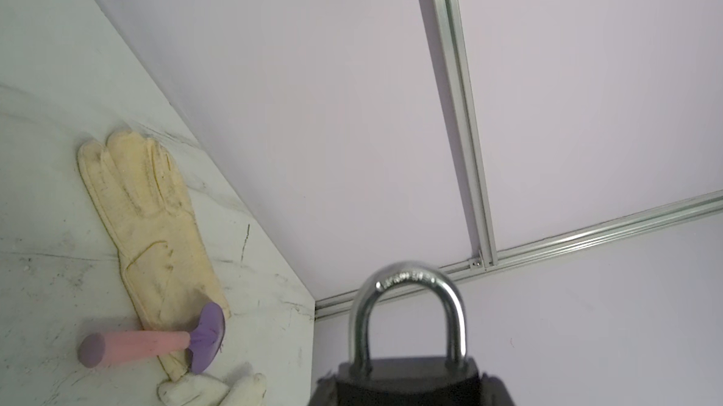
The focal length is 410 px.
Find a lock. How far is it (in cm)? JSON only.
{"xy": [408, 401], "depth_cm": 8.9}
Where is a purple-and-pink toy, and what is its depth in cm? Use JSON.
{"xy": [108, 348], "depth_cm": 34.0}
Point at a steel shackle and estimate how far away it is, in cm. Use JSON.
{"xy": [408, 272], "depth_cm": 9.3}
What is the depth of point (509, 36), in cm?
56.4
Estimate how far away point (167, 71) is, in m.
0.543
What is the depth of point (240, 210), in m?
0.658
